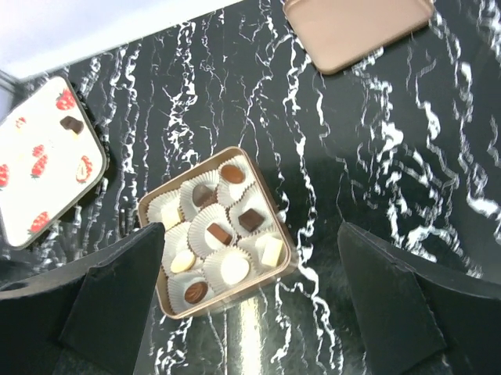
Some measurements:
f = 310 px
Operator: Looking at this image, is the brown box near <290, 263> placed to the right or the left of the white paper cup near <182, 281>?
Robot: right
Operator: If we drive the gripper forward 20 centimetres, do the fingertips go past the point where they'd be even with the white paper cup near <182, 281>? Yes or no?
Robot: yes
